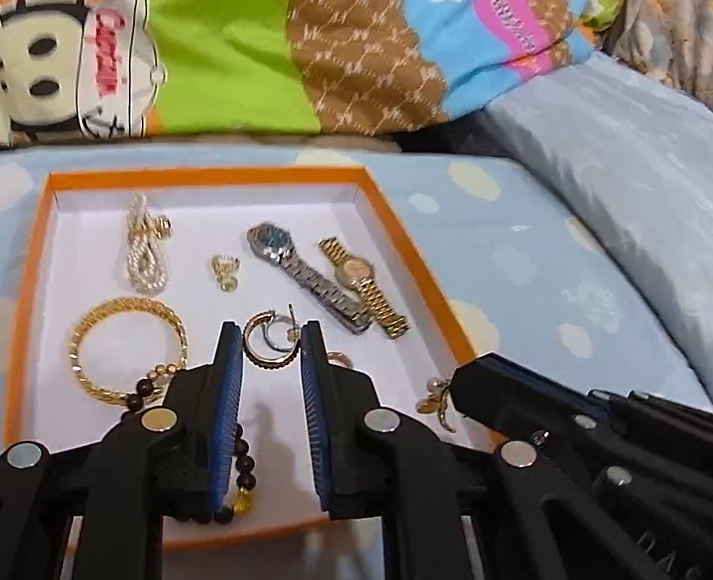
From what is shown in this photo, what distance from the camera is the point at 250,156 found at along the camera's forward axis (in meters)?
0.309

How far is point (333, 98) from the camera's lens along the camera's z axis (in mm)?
415

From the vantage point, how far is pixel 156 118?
331 millimetres

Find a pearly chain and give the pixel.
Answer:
(145, 250)

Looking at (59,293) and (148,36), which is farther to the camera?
(148,36)

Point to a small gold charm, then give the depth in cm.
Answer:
(226, 269), 24.2 cm

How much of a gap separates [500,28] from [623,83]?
367 mm

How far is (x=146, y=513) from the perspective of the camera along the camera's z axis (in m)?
0.057

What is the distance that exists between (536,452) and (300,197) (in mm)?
244

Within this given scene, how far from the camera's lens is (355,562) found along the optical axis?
0.538 ft

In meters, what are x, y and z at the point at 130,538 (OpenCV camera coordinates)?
(-0.030, 0.038, 0.052)

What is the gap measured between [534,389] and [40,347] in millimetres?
207

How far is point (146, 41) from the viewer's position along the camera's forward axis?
1.044 feet

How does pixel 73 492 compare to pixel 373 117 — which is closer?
pixel 73 492

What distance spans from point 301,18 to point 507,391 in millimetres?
393

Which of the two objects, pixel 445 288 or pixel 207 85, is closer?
pixel 445 288

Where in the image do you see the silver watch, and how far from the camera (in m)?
(306, 277), 0.250 m

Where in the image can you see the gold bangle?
(123, 347)

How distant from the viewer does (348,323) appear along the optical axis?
24.0cm

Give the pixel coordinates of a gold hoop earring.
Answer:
[265, 347]

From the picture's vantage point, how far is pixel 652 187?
0.413 m

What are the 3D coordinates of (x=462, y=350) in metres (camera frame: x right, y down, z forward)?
(0.054, 0.031, 0.222)
